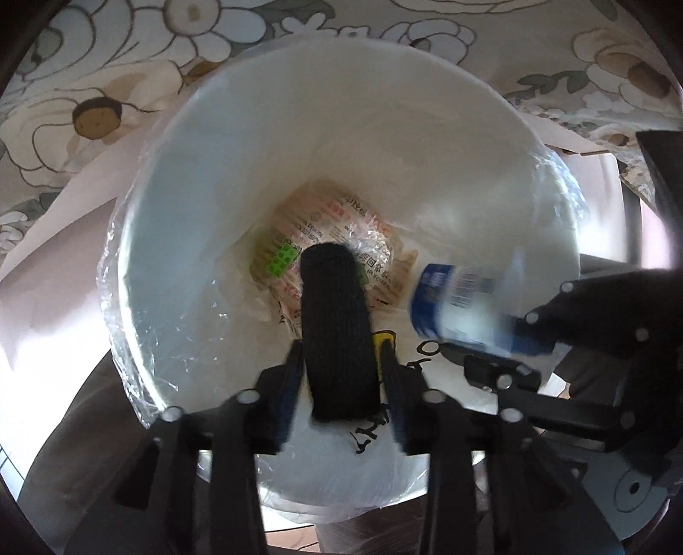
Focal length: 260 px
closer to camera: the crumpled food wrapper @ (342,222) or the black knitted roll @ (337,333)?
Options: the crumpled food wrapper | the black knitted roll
the black knitted roll

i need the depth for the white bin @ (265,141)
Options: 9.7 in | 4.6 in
4.6 in

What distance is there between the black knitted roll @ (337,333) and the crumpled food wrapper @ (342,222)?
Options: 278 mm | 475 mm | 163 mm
278 mm

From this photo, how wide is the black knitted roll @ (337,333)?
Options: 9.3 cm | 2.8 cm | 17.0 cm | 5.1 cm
2.8 cm

